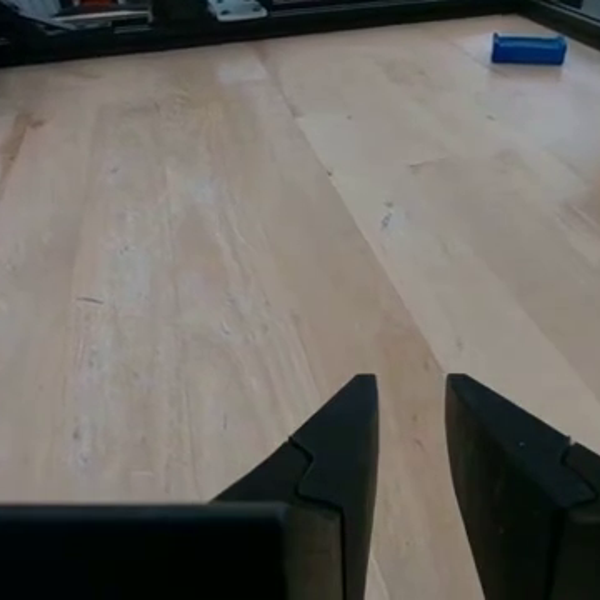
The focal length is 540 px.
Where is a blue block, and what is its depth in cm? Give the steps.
Position in the image: (527, 49)
Edges: (492, 50), (565, 50)
Apparent size = 565 - 492 = 73 px
Real size ≈ 6.1 cm
Depth = focal length × real size / apparent size = 540 × 6.1 / 73 = 45.1 cm
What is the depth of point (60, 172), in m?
0.34
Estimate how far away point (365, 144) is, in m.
0.36
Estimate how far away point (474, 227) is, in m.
0.28
